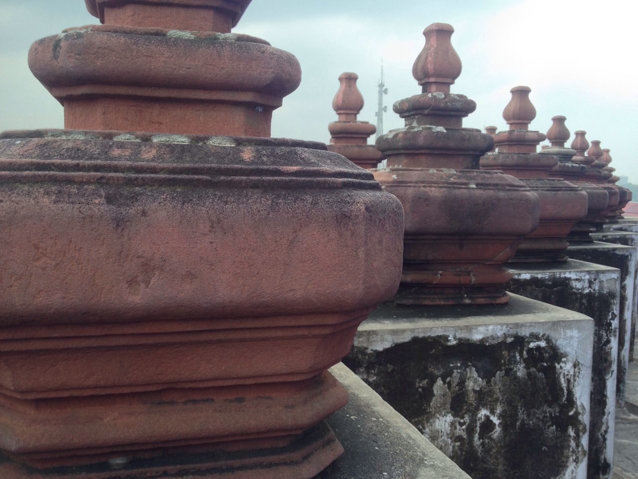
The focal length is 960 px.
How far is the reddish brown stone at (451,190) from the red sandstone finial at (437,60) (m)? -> 0.45m
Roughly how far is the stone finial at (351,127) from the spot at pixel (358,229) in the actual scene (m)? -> 2.88m
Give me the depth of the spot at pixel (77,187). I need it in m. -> 1.64m
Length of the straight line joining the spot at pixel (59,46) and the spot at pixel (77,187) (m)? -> 0.31m
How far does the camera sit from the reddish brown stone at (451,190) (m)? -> 2.60m
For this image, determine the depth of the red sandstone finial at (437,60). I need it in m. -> 2.81m
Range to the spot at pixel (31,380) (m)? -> 1.68m
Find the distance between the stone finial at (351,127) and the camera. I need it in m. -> 4.54m
